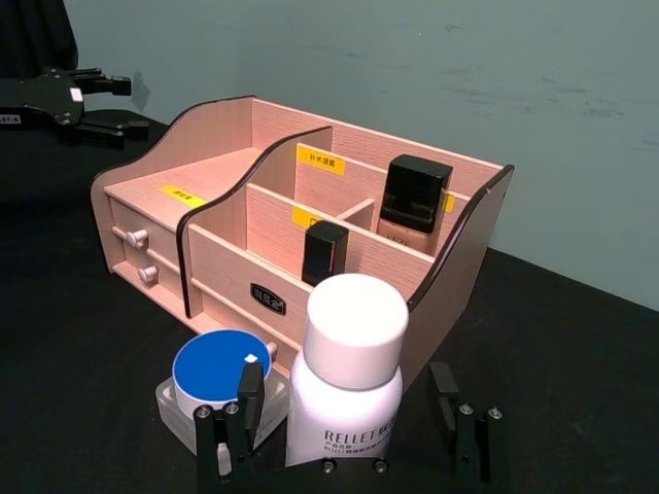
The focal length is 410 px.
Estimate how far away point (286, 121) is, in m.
0.412
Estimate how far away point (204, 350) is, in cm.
23.1
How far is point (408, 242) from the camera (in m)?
0.275
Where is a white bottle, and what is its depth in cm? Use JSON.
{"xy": [346, 378], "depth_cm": 13.4}
